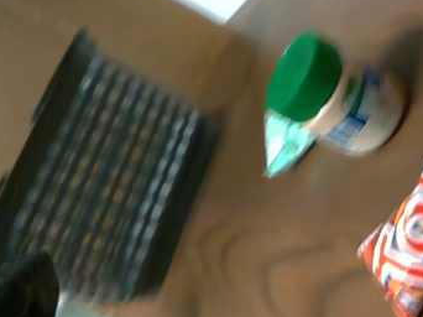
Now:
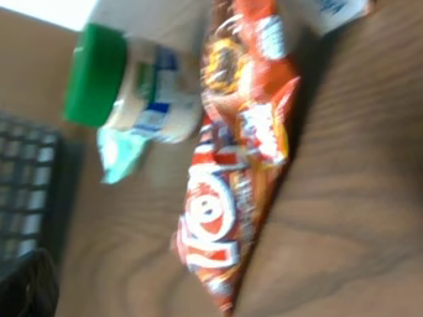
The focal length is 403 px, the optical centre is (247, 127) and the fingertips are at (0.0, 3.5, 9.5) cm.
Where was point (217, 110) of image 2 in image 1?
out of view
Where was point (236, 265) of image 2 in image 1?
out of view
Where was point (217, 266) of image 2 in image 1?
[413, 283]
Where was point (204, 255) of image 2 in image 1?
[403, 270]
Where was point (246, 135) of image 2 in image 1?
out of view
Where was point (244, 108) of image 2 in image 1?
out of view
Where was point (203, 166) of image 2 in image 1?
out of view
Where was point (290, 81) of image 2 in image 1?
out of view
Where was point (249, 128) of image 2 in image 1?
out of view
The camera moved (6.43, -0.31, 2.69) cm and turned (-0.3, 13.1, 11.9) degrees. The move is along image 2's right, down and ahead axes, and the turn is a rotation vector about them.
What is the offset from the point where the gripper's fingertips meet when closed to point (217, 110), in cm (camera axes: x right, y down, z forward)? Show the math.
Same point in image 1: out of view, so can't triangulate
Estimated depth ~ 18.1 cm
Right of the camera = (x - centre x) * depth / focal length = (217 - 247) * 18.1 / 403 = -1.3 cm
Down from the camera = (y - centre y) * depth / focal length = (110 - 127) * 18.1 / 403 = -0.8 cm
From the fingertips = (right, down, depth) - fingertips = (-1.3, -0.8, 18.1) - (0.0, 3.5, 9.5) = (-1.3, -4.3, 8.6) cm
Between the fingers? no
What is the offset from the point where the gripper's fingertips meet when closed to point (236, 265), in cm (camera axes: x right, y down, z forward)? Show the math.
Same point in image 1: out of view, so can't triangulate
Estimated depth ~ 18.9 cm
Right of the camera = (x - centre x) * depth / focal length = (236 - 247) * 18.9 / 403 = -0.5 cm
Down from the camera = (y - centre y) * depth / focal length = (265 - 127) * 18.9 / 403 = 6.5 cm
From the fingertips = (right, down, depth) - fingertips = (-0.5, 6.5, 18.9) - (0.0, 3.5, 9.5) = (-0.5, 3.0, 9.4) cm
Between the fingers? no
